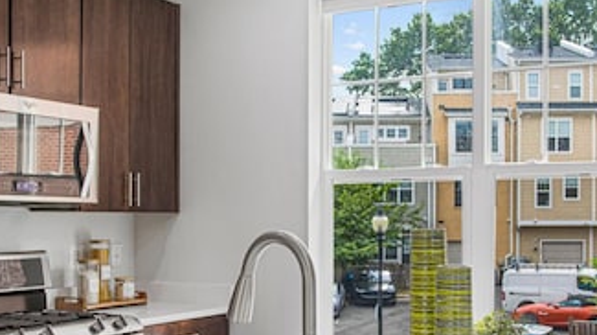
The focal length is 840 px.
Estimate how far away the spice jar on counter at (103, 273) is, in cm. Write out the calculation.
Edges: (98, 238), (101, 302)
Actual size ≈ 31.7 cm
Size in pixels = √((101 − 98)² + (302 − 238)²) = 64 px
Depth = focal length × actual size ÷ size in pixels = 840 × 31.7 ÷ 64 = 416.1 cm
